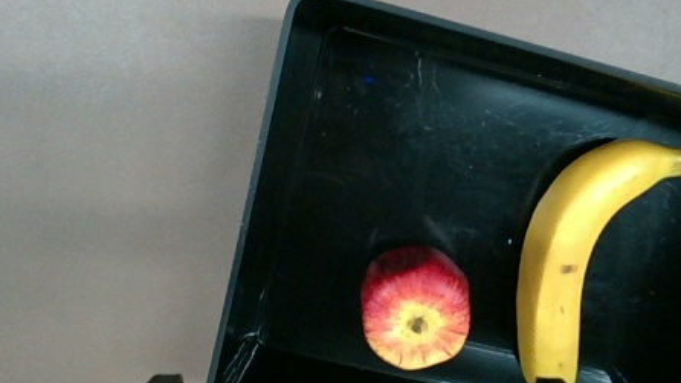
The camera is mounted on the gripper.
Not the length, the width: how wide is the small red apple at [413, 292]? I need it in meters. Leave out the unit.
0.061
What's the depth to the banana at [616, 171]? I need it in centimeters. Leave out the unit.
34.9
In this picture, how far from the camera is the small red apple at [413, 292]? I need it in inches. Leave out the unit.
13.1
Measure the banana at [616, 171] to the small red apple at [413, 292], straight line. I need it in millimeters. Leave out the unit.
139
